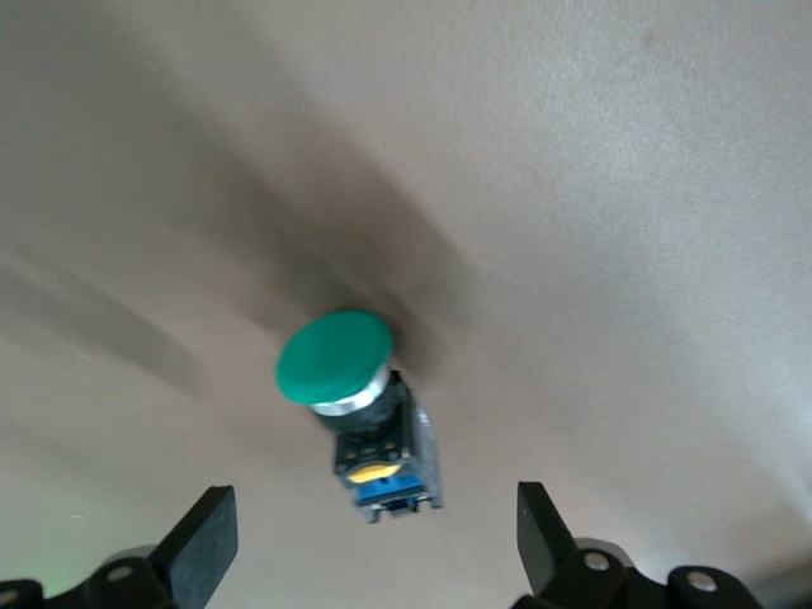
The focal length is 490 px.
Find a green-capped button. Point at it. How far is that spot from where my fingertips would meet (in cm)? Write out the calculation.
Where the fingertips would meet: at (379, 495), depth ≈ 16.4 cm
Green-capped button: at (334, 355), depth ≈ 15.4 cm
Forward = object depth - fingertip depth = 15.4 - 16.4 = -1.0 cm
Right of the fingertips ≈ -1.3 cm
Down from the fingertips ≈ -4.8 cm
Straight-line distance = √(forward² + right² + down²) = √((-1.0)² + (-1.3)² + (-4.8)²) = 5.1 cm
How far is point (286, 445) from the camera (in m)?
0.208
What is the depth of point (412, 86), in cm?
12.8
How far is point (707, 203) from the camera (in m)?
0.153
